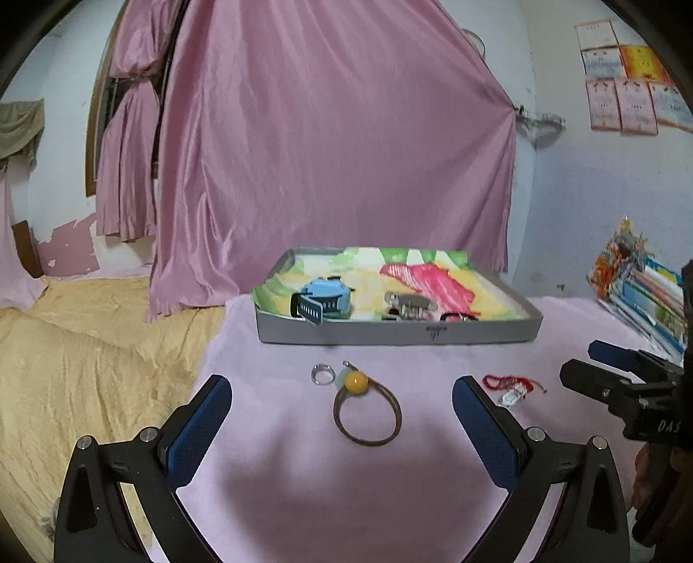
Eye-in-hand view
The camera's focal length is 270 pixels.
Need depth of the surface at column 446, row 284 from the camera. 0.430 metres
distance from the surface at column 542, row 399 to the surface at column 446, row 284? 0.266 metres
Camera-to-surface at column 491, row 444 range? 0.069 metres
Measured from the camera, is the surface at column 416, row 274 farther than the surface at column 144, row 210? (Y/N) N
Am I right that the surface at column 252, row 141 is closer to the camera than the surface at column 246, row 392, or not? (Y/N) N
